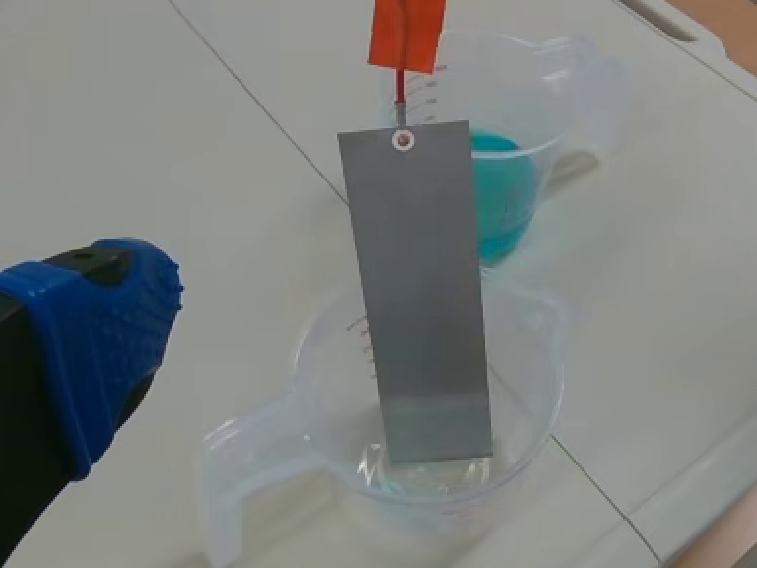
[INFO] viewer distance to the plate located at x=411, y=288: 29.4 centimetres.
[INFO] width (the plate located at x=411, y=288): 4.4 centimetres.
